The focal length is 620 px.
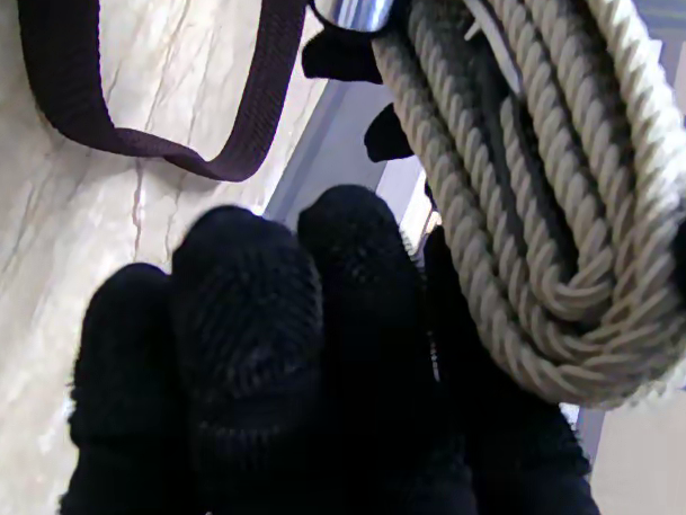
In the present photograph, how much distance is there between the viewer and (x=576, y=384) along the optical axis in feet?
0.281

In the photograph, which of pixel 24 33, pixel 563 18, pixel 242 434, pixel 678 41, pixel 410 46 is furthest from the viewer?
pixel 678 41

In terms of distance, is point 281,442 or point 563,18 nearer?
point 281,442

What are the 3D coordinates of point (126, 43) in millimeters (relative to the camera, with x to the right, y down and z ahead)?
(-103, -103, 321)

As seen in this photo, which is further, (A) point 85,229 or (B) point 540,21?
(A) point 85,229

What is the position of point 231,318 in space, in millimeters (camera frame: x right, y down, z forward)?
(-13, 8, 77)

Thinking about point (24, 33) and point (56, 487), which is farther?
point (56, 487)

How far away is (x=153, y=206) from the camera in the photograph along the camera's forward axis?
0.382 meters

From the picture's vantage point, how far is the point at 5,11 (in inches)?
9.91

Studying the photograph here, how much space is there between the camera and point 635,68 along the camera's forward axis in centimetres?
9.5

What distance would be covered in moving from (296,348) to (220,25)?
0.362 metres

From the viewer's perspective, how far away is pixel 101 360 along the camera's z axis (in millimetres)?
89

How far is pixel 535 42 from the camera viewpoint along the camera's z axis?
0.112m

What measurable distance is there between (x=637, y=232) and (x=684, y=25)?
0.558 metres

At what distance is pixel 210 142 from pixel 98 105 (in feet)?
0.513

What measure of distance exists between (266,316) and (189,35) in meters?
0.332

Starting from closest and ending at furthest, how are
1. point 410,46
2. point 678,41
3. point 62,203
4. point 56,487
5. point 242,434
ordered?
1. point 242,434
2. point 410,46
3. point 62,203
4. point 56,487
5. point 678,41

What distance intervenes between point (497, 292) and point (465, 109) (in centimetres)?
4.3

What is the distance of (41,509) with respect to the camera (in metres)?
0.354

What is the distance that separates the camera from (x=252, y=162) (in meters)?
0.434

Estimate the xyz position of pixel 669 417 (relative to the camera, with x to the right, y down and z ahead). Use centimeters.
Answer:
(21.5, 10.5, 37.6)

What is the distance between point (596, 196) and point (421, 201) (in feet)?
1.365

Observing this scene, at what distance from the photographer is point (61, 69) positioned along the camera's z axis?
262 mm
